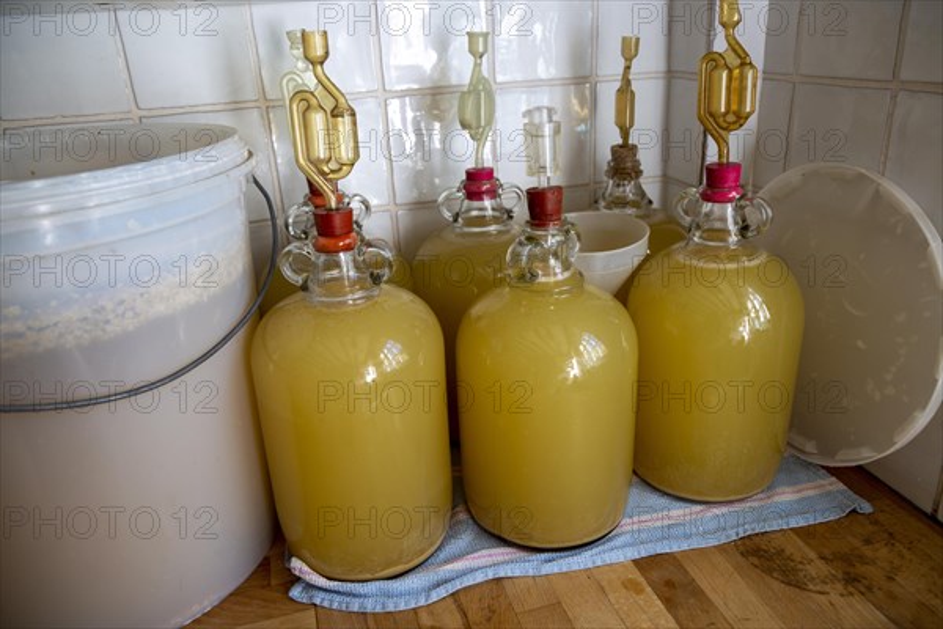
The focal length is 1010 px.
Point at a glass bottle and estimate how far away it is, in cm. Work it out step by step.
Position in the image: (352, 409)
Endpoints: (330, 211), (374, 576)
Apparent size = sqrt((374 - 330)^2 + (576 - 211)^2) = 368 px
Real size ≈ 30.4 cm
Depth = focal length * real size / apparent size = 1010 * 30.4 / 368 = 83.4 cm
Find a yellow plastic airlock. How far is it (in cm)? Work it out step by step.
Position in the image: (322, 125)
Endpoints: (313, 32), (332, 206)
Apparent size = sqrt((332 - 313)^2 + (206 - 32)^2) = 175 px
Real size ≈ 13.7 cm
Depth = focal length * real size / apparent size = 1010 * 13.7 / 175 = 79.1 cm
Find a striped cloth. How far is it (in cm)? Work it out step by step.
Position in the image: (624, 541)
Endpoints: (294, 598), (860, 499)
Apparent size = sqrt((860 - 294)^2 + (598 - 499)^2) = 575 px
Real size ≈ 51.6 cm
Depth = focal length * real size / apparent size = 1010 * 51.6 / 575 = 90.6 cm
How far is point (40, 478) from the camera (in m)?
0.759
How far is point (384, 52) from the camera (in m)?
1.011
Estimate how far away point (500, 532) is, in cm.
90.5
